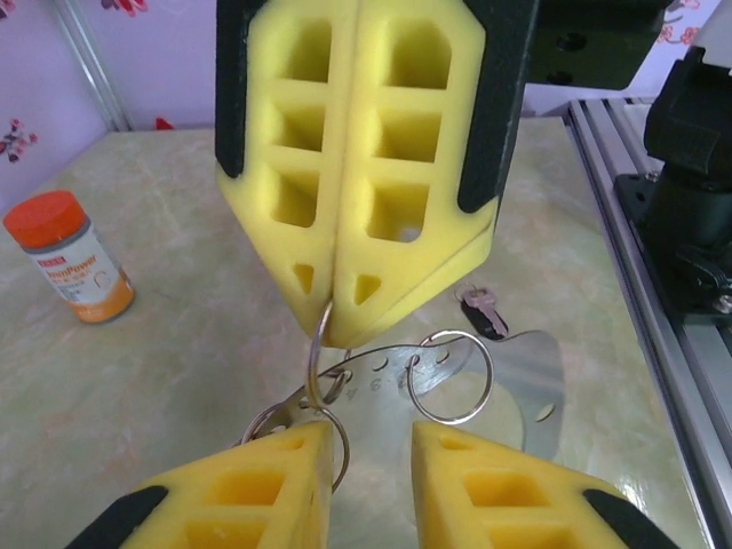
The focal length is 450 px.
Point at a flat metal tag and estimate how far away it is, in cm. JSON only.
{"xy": [522, 383], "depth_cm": 30.7}
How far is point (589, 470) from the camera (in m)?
0.26
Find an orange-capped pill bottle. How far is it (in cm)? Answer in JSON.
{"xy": [71, 257], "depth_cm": 35.1}
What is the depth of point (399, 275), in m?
0.08
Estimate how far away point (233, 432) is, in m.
0.30
